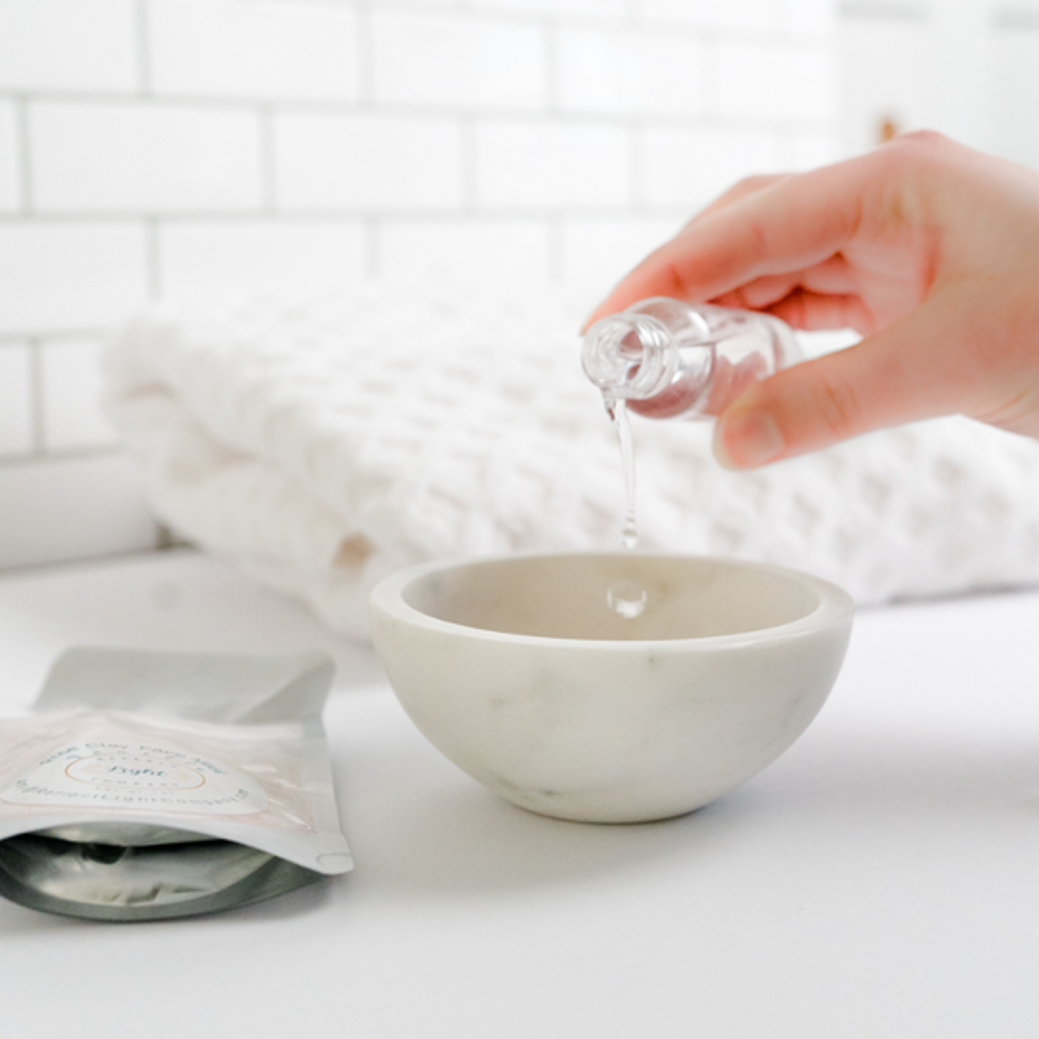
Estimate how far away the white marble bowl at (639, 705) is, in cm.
39.4
